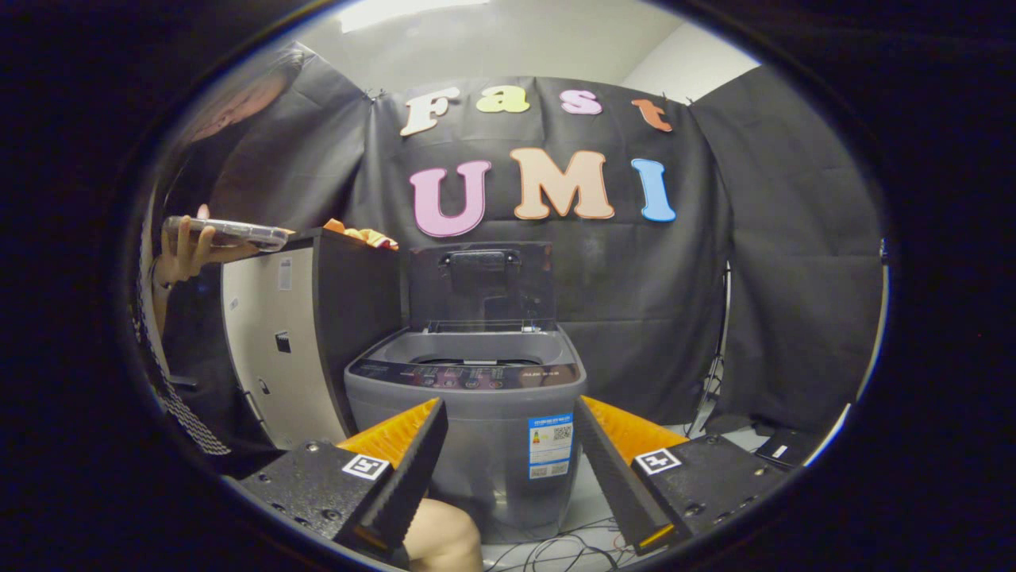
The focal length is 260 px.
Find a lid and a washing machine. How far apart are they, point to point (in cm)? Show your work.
Lid: pixel (481, 283), depth ≈ 58.5 cm
Washing machine: pixel (485, 354), depth ≈ 56.6 cm
Gap across the image ≈ 18.4 cm
Depth gap = 58.5 - 56.6 = 1.9 cm
Total distance = sqrt(gap across the image^2 + depth gap^2) = sqrt(18.4^2 + 1.9^2) = 18.5 cm
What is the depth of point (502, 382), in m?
0.329
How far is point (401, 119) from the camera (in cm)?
83.7
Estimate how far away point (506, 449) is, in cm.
29.5
